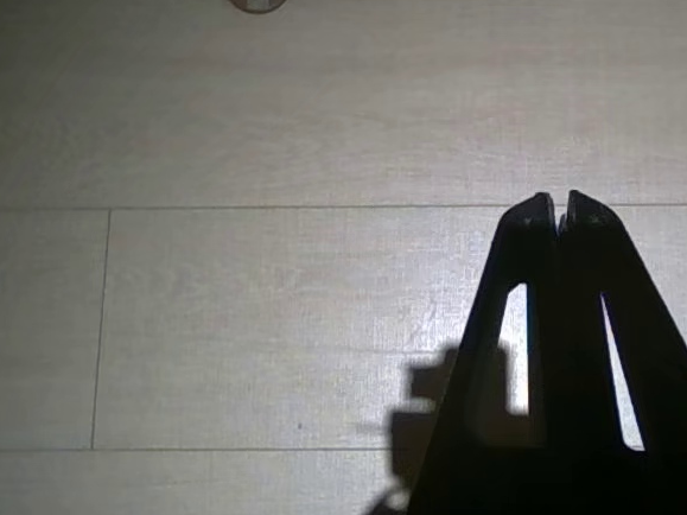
(1) Compute the depth of the spot at x=422, y=160 in camera coordinates. Round it. Spell it out.
Solution: Sixty-six centimetres.
(2) How long would a straight line from the spot at x=150, y=373 to the spot at x=31, y=347 be? Round it. Spell it out.
Solution: Ten centimetres.
(3) Please report the distance between the lens and the spot at x=5, y=420. Round it. Spell it out.
Solution: Seventy centimetres.
(4) the depth at the spot at x=150, y=373? Round it. Spell it out.
Solution: Sixty-eight centimetres.
